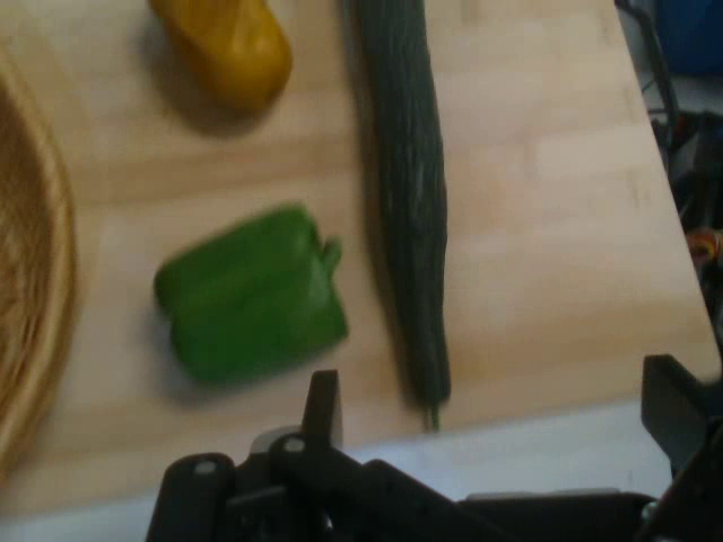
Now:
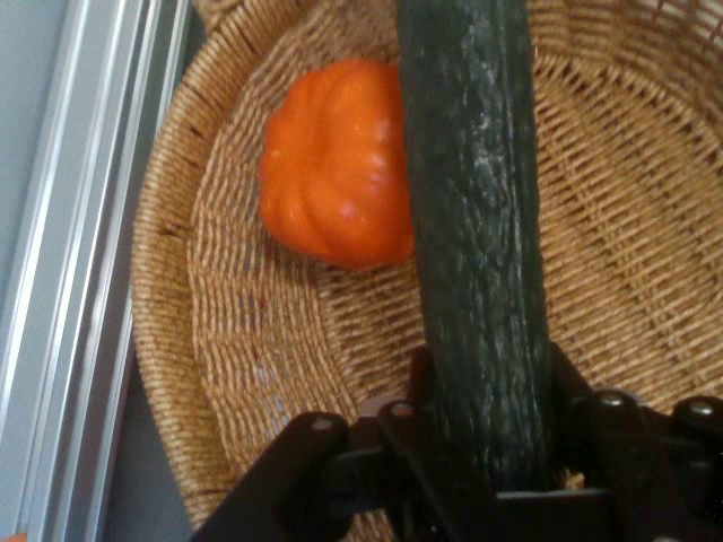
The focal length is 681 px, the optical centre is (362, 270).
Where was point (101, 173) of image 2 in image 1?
out of view
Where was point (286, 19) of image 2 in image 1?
out of view
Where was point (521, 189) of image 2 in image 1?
moved
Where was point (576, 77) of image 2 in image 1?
out of view
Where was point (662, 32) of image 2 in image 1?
out of view
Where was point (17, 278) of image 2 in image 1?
out of view
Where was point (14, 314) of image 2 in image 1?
out of view
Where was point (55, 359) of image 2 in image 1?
out of view
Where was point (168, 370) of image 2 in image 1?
out of view
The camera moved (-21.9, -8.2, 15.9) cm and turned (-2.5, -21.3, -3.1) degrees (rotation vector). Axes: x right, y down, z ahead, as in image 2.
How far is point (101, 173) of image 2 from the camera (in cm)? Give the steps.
Same point in image 1: out of view, so can't triangulate
Depth ≈ 33.0 cm
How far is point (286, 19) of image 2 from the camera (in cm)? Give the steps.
Same point in image 1: out of view, so can't triangulate
Depth ≈ 28.3 cm
